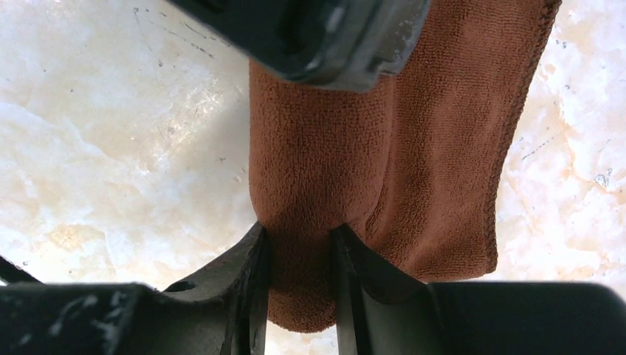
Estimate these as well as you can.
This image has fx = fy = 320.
Say the depth of the point at <524, 63>.
A) 151 millimetres
B) 258 millimetres
C) 89 millimetres
A
Which object has the greater depth, the point at <151, 245> or the point at <111, 103>?
A) the point at <151, 245>
B) the point at <111, 103>
A
What's the z-distance of the point at <419, 179> from the camera?
A) 89 millimetres
B) 286 millimetres
C) 160 millimetres
C
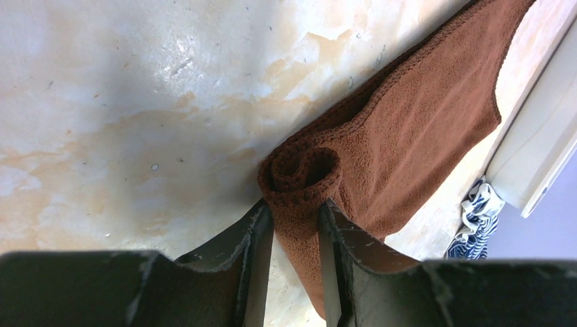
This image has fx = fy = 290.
Say the depth of the point at <411, 45>.
A) 175 millimetres
B) 726 millimetres
C) 86 millimetres
D) 357 millimetres
A
What's the z-distance of the point at <209, 167> from the camera?
A) 118 millimetres
B) 34 millimetres
C) 18 millimetres
D) 63 millimetres
A
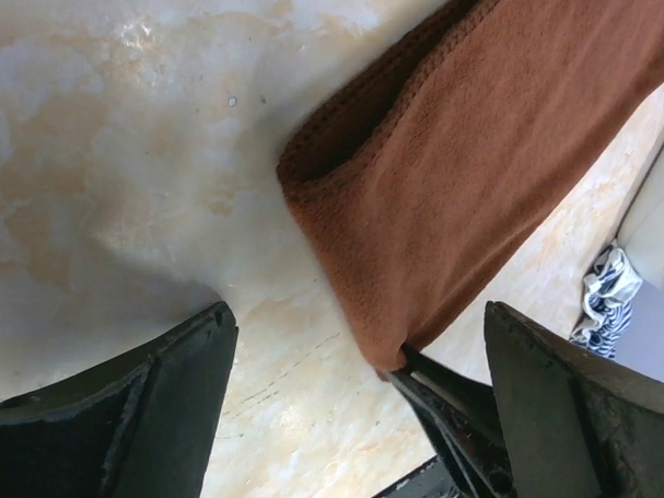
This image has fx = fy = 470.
Say the depth of the point at <529, 424>.
A) 445 millimetres
B) 217 millimetres
C) 106 millimetres
D) 51 millimetres
C
What's the z-distance of the point at <112, 92> from the camera?
A) 101 millimetres
B) 50 millimetres
C) 71 millimetres
A
